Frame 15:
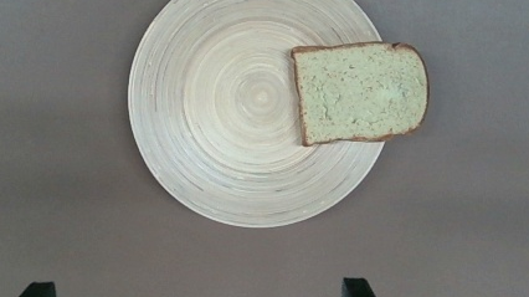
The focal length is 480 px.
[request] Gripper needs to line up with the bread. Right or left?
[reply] right
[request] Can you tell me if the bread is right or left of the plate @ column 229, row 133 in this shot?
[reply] right
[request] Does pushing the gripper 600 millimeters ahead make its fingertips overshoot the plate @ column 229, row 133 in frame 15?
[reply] yes
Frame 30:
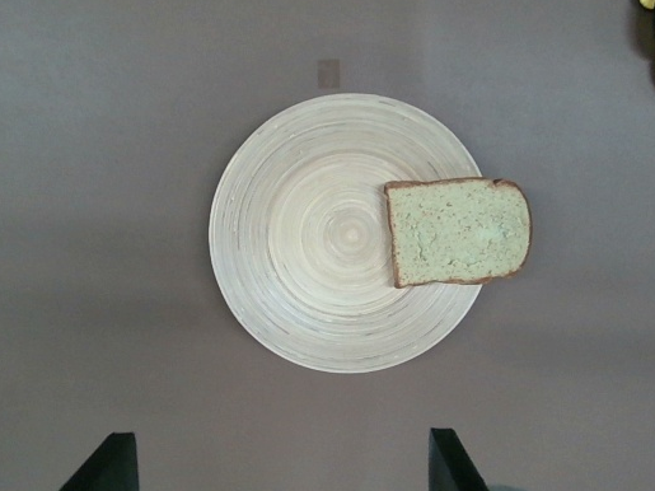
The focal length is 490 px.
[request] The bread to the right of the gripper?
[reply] yes
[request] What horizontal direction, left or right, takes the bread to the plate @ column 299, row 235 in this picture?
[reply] left
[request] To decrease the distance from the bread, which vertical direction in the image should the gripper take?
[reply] up
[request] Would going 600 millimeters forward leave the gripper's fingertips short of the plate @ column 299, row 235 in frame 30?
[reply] no
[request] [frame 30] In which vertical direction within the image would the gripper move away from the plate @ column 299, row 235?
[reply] down
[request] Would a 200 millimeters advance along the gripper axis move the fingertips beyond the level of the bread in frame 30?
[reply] no
